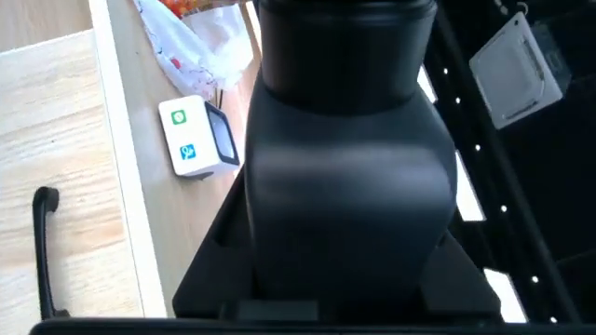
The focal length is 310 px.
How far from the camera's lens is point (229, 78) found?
0.611 metres

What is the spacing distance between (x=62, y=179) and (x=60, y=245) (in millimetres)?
61

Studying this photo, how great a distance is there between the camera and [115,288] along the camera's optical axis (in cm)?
26.3

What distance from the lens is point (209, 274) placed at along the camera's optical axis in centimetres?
7.4

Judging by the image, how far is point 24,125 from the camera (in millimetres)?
302

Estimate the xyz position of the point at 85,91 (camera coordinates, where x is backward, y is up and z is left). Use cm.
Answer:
(-30.6, 7.7, 21.3)

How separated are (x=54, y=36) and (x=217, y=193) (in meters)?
0.331

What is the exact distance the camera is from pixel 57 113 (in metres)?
0.303

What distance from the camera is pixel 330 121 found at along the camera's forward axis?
59 mm

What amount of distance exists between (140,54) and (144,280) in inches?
11.45

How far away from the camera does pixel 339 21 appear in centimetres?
5.0

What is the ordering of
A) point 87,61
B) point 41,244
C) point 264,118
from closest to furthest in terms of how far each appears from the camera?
point 264,118
point 41,244
point 87,61

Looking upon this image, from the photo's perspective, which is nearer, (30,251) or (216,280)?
(216,280)

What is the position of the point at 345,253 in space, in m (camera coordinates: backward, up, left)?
(-0.063, -0.018, -0.010)

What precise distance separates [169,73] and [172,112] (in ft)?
0.458

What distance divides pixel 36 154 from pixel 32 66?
0.098 m

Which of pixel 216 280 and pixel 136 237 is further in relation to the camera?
pixel 136 237

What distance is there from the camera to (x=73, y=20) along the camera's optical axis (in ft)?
1.078

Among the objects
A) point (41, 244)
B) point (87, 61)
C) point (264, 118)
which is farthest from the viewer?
point (87, 61)

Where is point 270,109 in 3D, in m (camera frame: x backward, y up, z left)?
(-0.062, 0.012, 0.005)

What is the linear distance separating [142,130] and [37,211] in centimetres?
12.1

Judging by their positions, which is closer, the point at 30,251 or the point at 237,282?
the point at 237,282

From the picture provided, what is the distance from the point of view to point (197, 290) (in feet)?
0.233
